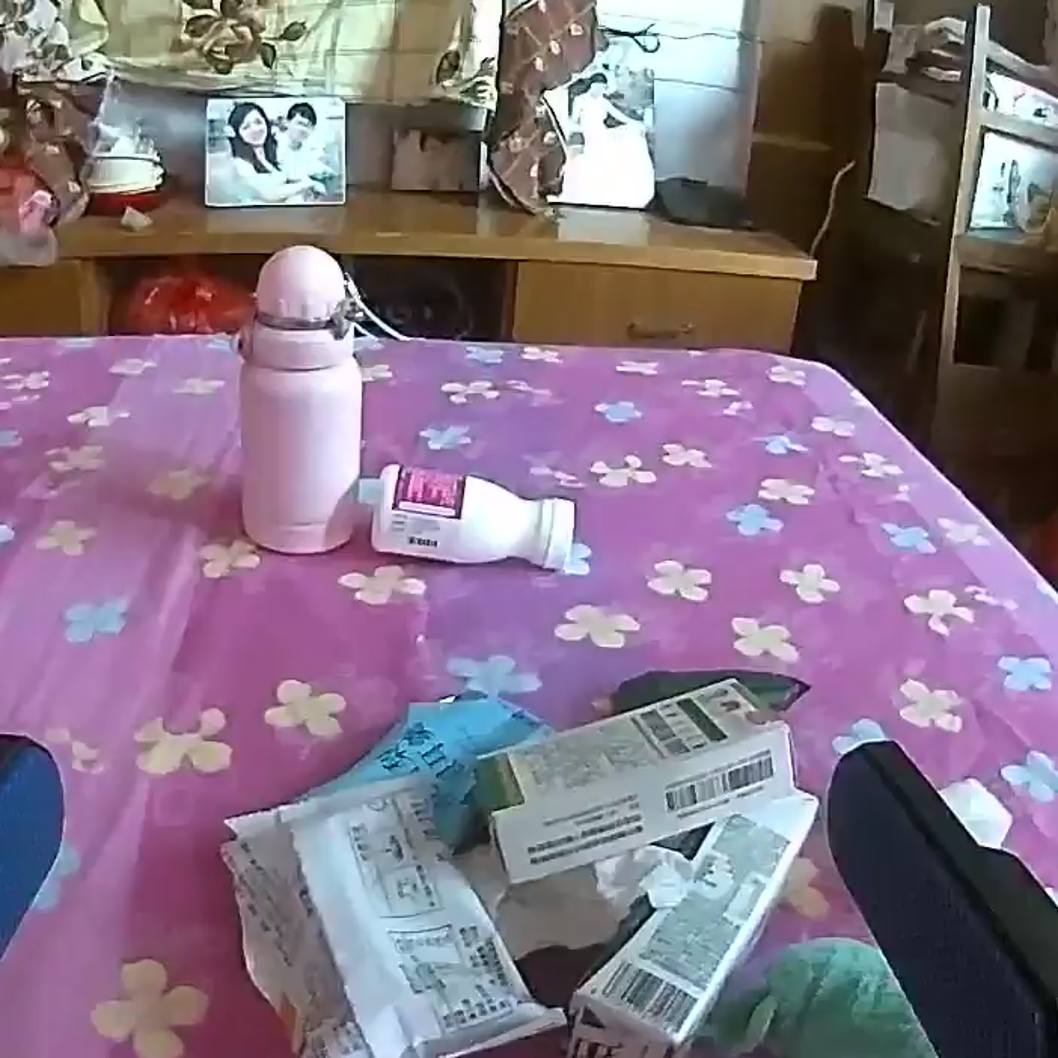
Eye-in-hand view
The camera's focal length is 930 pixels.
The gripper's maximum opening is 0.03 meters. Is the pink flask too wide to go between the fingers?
yes
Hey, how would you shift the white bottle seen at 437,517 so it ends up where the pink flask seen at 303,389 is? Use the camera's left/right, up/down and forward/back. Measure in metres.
left 0.070 meters, up 0.068 meters and back 0.020 meters
